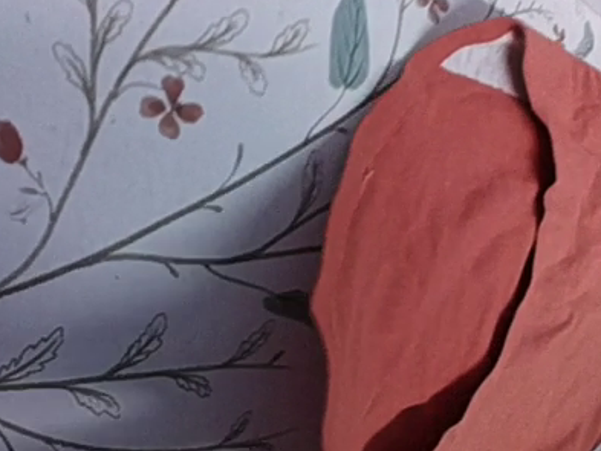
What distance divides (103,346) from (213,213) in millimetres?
35

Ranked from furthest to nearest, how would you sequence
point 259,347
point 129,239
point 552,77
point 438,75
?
point 552,77 → point 438,75 → point 259,347 → point 129,239

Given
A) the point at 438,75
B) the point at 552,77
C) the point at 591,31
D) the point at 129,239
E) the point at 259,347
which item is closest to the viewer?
the point at 129,239

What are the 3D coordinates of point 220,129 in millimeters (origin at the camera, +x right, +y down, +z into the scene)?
(-17, -20, 107)

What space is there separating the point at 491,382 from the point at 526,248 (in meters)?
0.049

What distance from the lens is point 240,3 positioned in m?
0.106

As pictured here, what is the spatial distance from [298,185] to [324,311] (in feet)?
0.096

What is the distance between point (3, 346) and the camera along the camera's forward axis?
8.4 cm

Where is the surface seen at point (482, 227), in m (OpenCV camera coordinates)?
(0.056, 0.000, 0.154)

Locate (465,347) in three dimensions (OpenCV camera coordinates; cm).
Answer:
(5.2, 3.9, 15.6)

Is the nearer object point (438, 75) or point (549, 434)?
point (438, 75)

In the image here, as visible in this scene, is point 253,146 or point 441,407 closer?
point 253,146

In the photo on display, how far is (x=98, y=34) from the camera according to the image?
89 mm

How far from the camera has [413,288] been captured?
139 mm

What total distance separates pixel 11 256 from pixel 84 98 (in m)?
0.032

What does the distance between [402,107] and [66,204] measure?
0.087 metres

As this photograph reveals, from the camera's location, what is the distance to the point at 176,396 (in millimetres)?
106

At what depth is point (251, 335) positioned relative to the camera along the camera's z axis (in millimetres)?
116

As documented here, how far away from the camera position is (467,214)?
0.491ft

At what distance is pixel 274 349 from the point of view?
120 millimetres

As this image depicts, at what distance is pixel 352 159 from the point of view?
122 millimetres

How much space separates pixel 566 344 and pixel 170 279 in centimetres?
17.8

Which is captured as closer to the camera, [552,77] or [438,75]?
[438,75]
